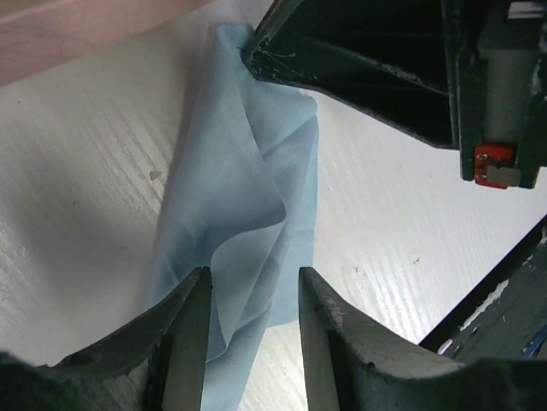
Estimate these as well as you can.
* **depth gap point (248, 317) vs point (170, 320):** 0.063 metres
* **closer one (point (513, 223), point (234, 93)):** point (234, 93)
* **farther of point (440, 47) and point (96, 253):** point (96, 253)
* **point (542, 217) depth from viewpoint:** 0.269 metres
